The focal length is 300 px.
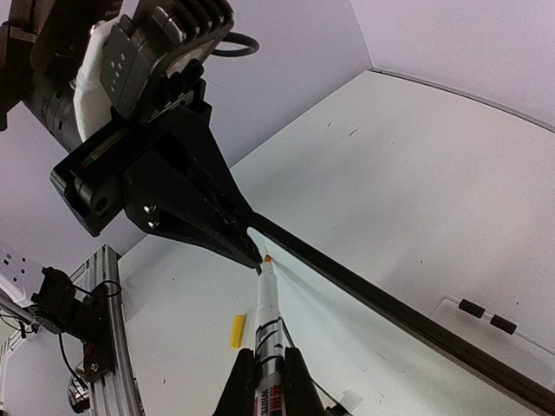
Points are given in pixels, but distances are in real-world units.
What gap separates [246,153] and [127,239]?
320 mm

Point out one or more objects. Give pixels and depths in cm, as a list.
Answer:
- yellow cap [236,331]: 34.3 cm
- white marker [269,308]: 10.7 cm

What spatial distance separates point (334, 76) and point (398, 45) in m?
0.166

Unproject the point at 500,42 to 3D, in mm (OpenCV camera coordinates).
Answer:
(358, -260, 318)

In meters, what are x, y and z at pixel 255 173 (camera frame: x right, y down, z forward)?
(-0.029, -0.064, 0.547)

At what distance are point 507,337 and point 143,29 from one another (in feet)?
1.108

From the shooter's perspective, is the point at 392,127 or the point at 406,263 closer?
the point at 406,263

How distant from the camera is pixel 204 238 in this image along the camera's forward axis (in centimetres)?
16.0

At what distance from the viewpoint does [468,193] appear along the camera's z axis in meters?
0.320

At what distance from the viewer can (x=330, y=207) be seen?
0.412 m

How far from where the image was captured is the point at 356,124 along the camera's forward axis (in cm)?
51.1

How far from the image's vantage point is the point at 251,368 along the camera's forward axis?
0.078 metres

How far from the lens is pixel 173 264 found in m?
0.484

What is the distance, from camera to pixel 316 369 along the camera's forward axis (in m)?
0.261

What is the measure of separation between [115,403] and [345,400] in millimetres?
324

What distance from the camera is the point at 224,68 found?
1.694ft

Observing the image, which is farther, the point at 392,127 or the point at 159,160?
the point at 392,127

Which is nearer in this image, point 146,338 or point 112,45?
point 112,45
